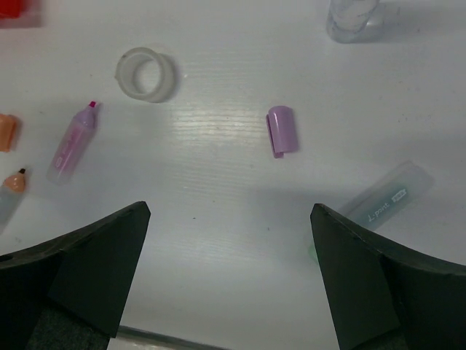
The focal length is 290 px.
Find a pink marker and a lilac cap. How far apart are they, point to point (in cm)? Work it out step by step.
Pink marker: at (81, 129), depth ~ 29.7 cm
Lilac cap: at (280, 118), depth ~ 24.6 cm
Gap in the image plane ~ 20.0 cm
Depth gap = 29.7 - 24.6 = 5.1 cm
Straight-line distance = sqrt(gap in the image plane**2 + depth gap**2) = sqrt(20.0**2 + 5.1**2) = 20.6 cm
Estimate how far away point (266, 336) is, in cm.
28.8
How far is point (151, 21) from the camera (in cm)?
28.1
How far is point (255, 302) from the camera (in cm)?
28.6
